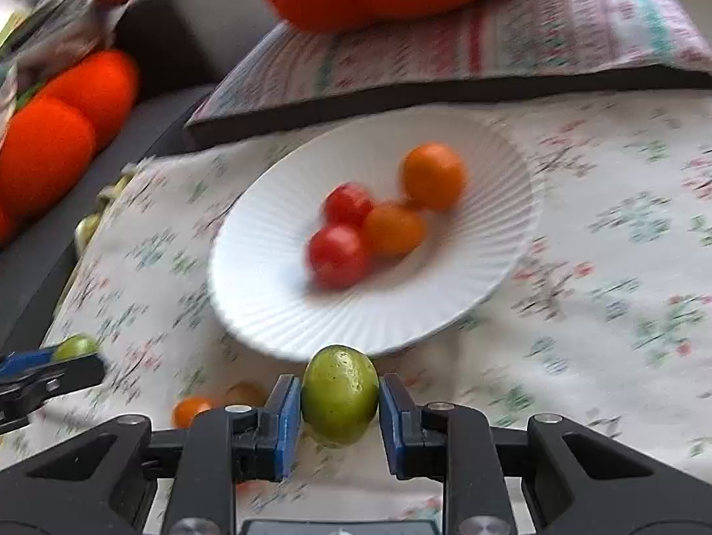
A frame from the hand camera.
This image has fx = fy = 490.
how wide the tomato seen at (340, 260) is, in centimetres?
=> Close to 3.6 cm.
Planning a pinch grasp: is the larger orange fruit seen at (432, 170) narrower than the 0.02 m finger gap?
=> Nope
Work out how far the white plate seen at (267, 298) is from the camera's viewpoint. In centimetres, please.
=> I'd estimate 30.1 cm.
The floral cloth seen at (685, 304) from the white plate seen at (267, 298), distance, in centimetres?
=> ~24.5 cm
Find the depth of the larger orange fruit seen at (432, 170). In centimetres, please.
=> Roughly 28.6 cm from the viewpoint.
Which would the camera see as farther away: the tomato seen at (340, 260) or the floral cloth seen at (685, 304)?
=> the tomato
